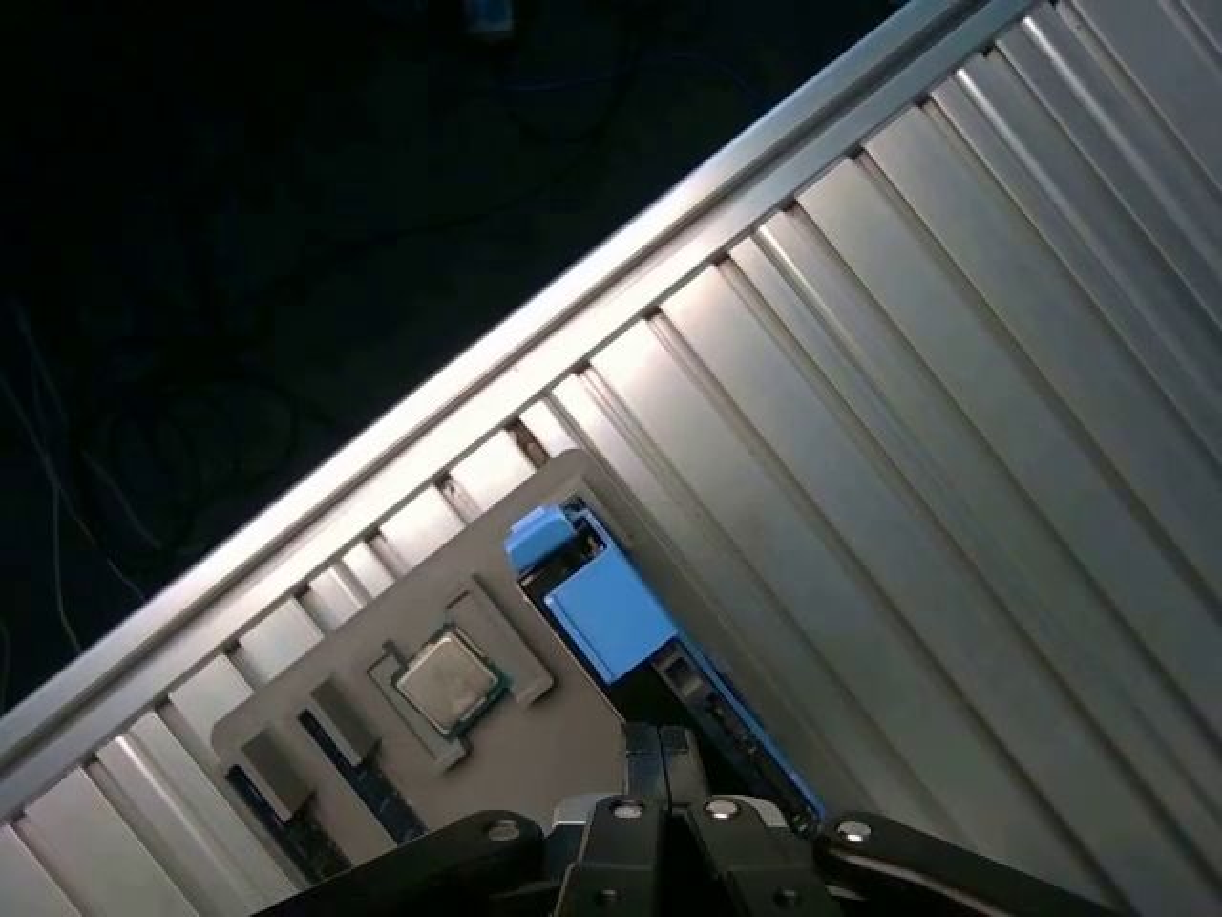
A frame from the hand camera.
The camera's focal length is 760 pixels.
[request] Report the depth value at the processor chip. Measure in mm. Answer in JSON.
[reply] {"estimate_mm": 315}
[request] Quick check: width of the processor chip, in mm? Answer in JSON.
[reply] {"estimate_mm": 35}
